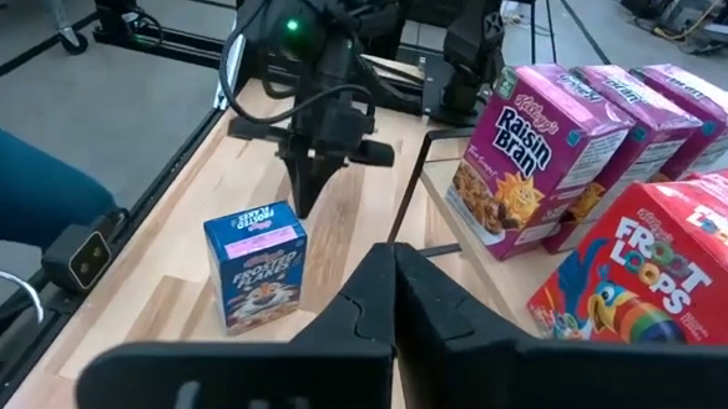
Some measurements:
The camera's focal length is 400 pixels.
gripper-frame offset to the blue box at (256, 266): Left 84mm; down 112mm; forward 185mm.
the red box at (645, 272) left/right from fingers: Right 132mm.
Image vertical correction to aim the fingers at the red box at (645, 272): Down.
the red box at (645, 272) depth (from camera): 190mm.
